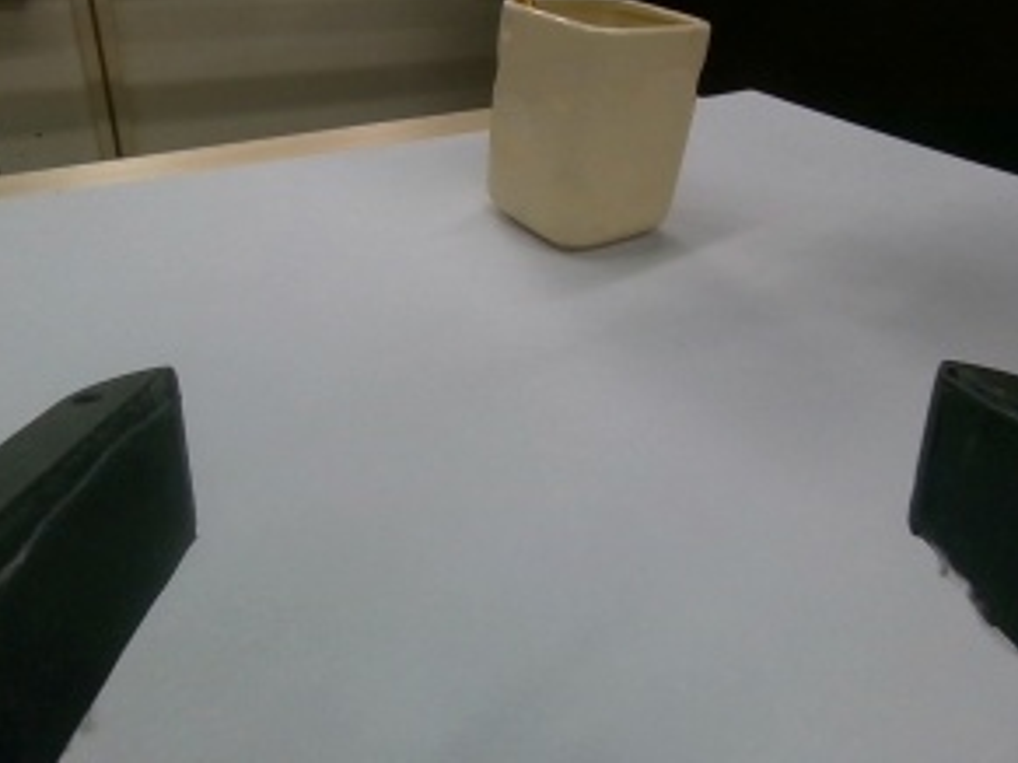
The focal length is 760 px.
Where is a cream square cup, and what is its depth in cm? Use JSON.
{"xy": [603, 54], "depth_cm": 33.4}
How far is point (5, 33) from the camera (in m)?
1.245
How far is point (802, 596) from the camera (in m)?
0.217
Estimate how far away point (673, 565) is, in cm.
22.3
